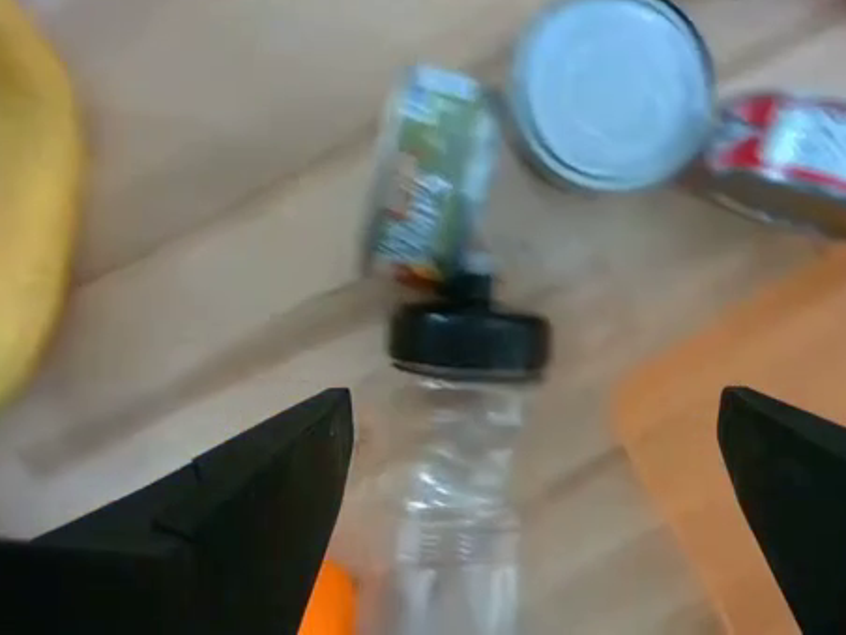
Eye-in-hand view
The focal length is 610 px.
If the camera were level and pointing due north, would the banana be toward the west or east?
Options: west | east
west
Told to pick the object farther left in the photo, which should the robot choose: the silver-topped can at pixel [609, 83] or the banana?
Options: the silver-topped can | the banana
the banana
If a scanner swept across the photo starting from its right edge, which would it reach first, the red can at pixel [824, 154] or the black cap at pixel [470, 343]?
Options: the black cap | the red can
the red can
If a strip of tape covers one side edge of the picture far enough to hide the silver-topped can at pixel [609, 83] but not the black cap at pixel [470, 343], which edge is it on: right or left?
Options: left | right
right
